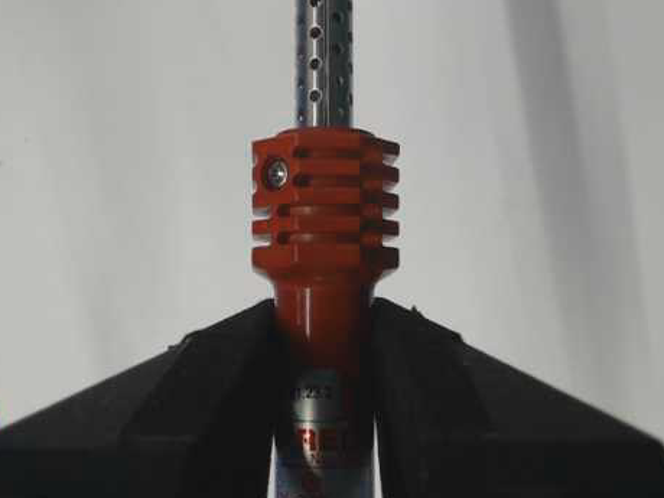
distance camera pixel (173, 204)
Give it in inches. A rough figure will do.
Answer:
10 inches.
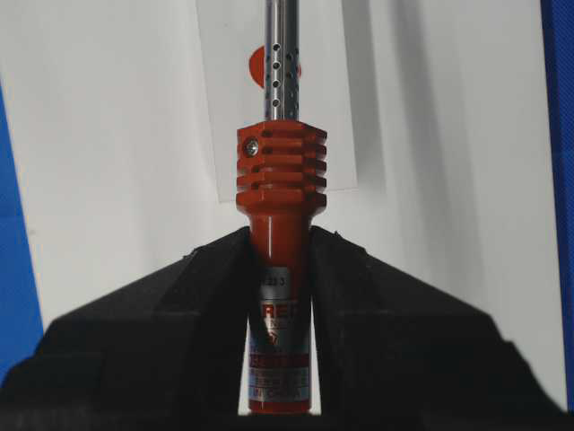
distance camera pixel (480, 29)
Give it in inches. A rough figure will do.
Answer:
10 inches.
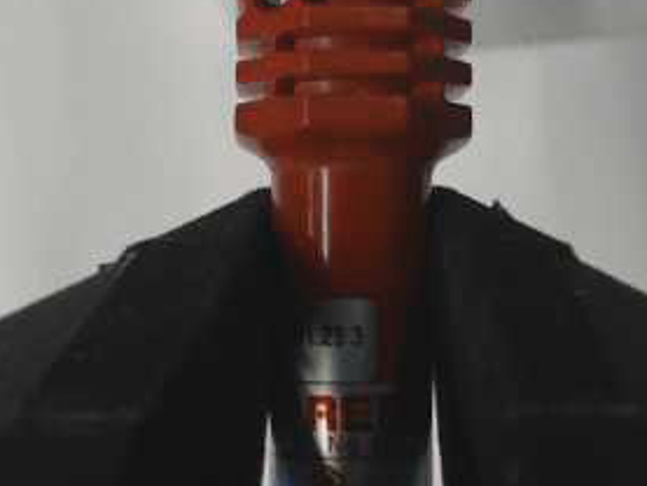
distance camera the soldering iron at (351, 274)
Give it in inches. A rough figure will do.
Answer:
6 inches.
